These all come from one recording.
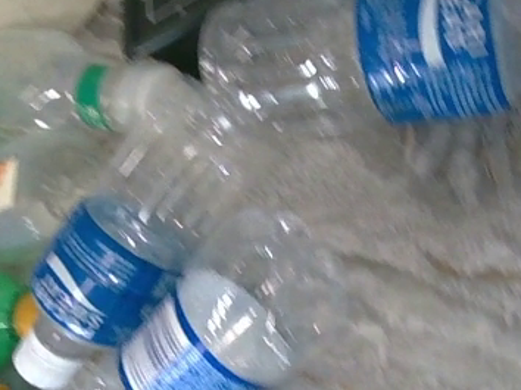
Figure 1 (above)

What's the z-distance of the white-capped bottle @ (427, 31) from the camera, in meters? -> 0.189 meters
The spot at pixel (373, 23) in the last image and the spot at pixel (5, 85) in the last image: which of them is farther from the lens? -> the spot at pixel (5, 85) in the last image
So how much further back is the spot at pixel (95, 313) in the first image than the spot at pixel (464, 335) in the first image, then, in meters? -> 0.040 meters
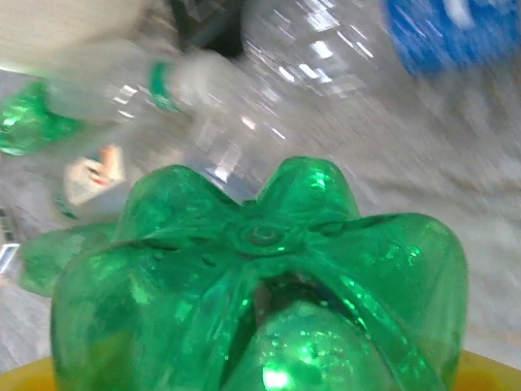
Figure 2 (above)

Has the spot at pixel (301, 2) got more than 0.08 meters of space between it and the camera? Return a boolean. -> true
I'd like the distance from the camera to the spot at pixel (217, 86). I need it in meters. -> 0.268 meters
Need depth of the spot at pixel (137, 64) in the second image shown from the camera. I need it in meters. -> 0.286 meters
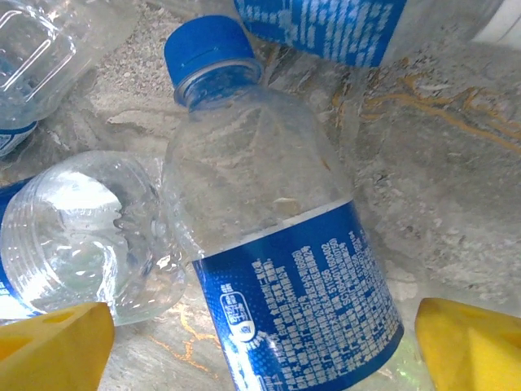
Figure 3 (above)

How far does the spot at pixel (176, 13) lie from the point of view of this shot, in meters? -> 0.143 meters
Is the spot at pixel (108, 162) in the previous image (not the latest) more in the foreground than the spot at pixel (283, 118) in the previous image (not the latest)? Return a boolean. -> false
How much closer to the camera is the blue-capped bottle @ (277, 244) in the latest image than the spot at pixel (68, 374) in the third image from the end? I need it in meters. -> 0.203 meters
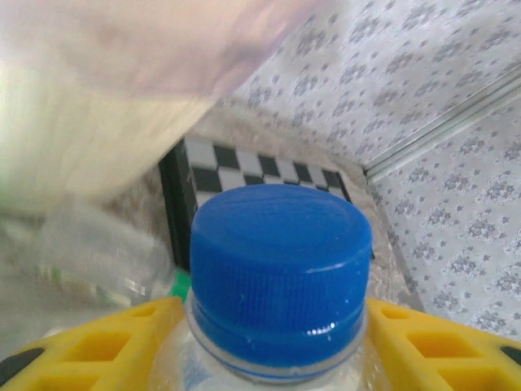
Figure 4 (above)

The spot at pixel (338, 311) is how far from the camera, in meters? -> 0.062 meters
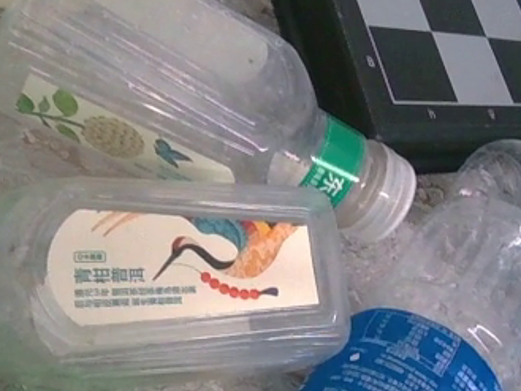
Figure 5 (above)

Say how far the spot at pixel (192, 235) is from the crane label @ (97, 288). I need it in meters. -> 0.031 meters
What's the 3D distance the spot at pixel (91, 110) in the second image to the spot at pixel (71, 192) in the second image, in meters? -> 0.067 meters
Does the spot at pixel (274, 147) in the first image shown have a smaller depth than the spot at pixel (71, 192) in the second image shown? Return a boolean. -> true
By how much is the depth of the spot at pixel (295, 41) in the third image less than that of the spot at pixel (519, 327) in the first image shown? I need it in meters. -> 0.116 meters
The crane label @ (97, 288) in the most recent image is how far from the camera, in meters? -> 0.163 meters
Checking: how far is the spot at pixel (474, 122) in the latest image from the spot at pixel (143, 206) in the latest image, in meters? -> 0.175 meters
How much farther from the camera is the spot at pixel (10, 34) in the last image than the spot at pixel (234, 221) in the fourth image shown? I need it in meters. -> 0.117 meters
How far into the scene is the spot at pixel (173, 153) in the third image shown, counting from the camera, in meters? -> 0.097 meters
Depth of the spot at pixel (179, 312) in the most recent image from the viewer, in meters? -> 0.170 meters
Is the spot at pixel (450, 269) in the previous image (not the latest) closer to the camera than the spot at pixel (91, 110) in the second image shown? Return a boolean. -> false
